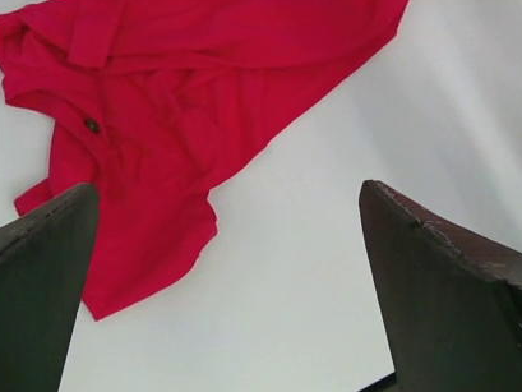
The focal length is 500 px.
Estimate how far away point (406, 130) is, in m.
0.593
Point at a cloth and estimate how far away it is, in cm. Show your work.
Location: (166, 75)
Edges: (49, 167), (401, 14)
Apparent span = sqrt((401 - 49)^2 + (167 - 14)^2) = 384 px
Actual span ≈ 44.8 cm
Distance from the camera = focal length * actual span / apparent span = 500 * 44.8 / 384 = 58.3 cm
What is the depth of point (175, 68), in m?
0.574
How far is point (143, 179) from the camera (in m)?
0.549
